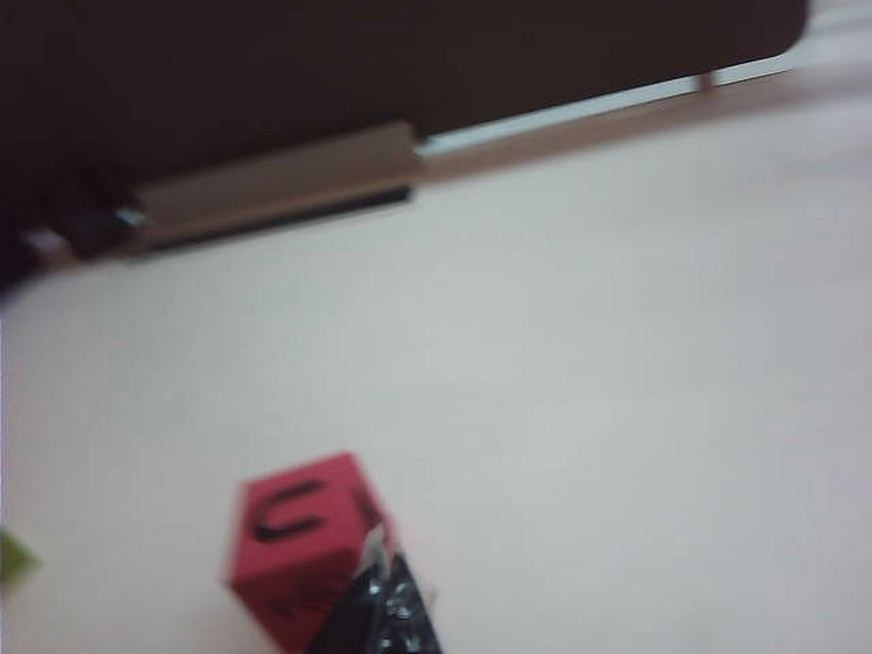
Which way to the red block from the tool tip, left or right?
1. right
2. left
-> 2. left
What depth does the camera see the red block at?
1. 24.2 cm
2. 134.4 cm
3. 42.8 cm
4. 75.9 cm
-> 1. 24.2 cm
